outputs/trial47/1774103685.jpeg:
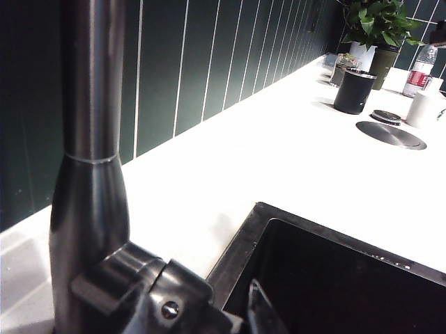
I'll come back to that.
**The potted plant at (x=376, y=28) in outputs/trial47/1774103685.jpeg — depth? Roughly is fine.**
1.29 m.

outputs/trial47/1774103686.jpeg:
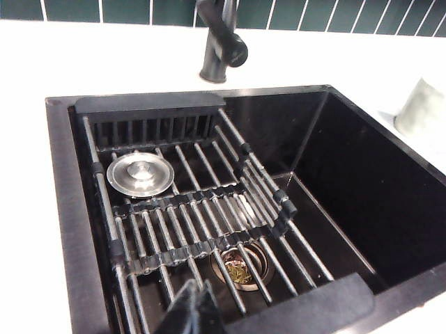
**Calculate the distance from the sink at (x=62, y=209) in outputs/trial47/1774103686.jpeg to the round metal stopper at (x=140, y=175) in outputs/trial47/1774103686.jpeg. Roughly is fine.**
0.13 m.

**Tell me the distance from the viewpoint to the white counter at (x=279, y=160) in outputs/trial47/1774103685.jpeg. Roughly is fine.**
0.53 m.

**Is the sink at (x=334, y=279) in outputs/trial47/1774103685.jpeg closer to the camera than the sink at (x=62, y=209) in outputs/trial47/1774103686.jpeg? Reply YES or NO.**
NO.

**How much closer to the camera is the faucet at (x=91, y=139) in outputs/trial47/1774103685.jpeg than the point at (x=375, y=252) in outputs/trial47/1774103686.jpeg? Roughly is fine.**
0.42 m.

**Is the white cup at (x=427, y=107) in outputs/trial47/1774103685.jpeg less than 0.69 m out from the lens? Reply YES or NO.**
NO.

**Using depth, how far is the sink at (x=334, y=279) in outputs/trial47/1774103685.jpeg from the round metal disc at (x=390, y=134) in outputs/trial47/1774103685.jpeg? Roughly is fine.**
0.53 m.

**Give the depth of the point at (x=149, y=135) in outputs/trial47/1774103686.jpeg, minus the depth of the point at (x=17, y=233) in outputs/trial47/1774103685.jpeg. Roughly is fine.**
0.26 m.

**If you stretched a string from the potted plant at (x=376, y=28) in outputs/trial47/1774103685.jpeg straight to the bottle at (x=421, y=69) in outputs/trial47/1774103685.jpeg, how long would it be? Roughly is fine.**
0.24 m.

